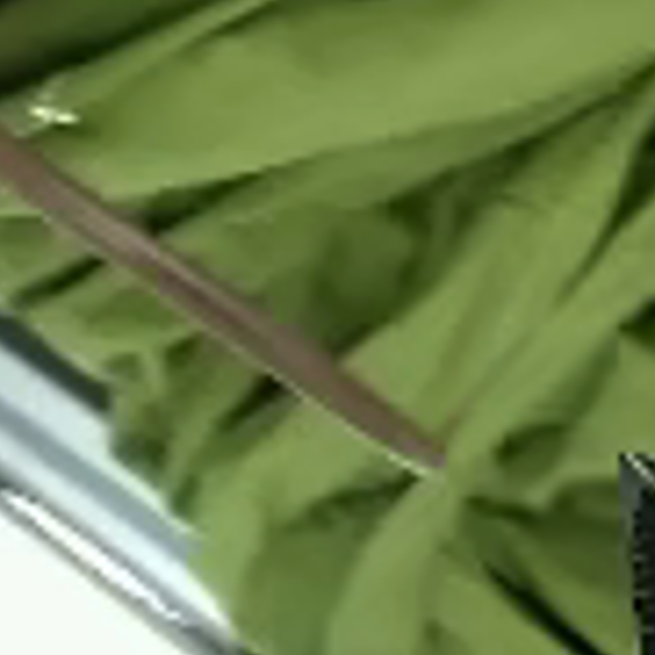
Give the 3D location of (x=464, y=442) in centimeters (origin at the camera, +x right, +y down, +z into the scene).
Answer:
(3.4, 2.9, 41.8)

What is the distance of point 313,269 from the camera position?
44.2 cm

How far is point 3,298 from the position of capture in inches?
19.36

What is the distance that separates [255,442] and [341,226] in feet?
0.22

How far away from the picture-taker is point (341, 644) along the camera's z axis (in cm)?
45.4

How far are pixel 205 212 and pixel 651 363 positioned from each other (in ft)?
0.39

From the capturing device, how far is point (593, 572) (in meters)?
0.45

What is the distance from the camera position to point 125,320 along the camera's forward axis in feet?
1.53

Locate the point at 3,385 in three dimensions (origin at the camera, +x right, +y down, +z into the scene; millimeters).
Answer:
(-102, 18, 518)

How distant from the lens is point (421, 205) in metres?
0.43

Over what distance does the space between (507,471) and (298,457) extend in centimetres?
5.8

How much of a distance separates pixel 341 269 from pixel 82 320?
0.263ft

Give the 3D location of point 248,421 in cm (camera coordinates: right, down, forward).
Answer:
(-2.2, 2.6, 46.6)

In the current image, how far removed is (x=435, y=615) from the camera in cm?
45.8

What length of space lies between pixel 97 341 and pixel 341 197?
0.09 meters

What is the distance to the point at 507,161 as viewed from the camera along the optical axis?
412 mm

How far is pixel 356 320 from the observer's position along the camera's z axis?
17.41 inches

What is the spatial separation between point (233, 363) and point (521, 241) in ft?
0.34
